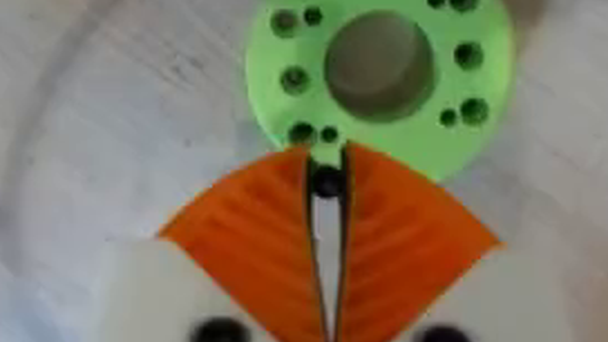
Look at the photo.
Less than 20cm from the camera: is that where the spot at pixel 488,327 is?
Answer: Yes
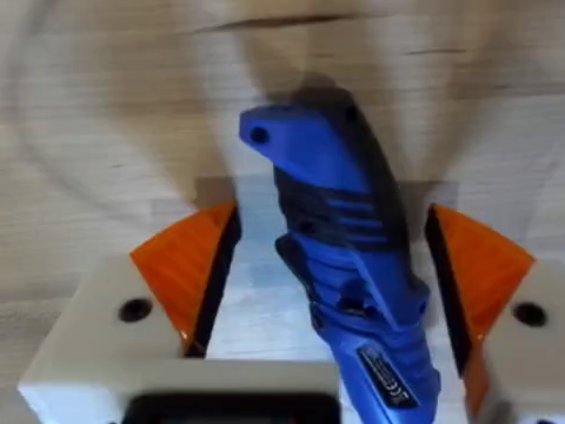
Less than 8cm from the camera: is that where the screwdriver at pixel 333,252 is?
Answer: No
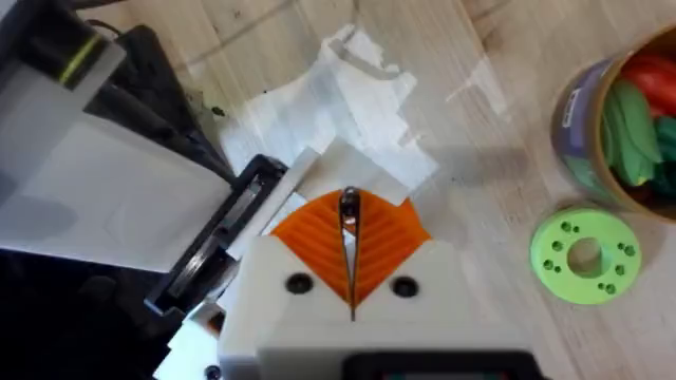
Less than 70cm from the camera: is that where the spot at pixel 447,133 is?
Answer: Yes
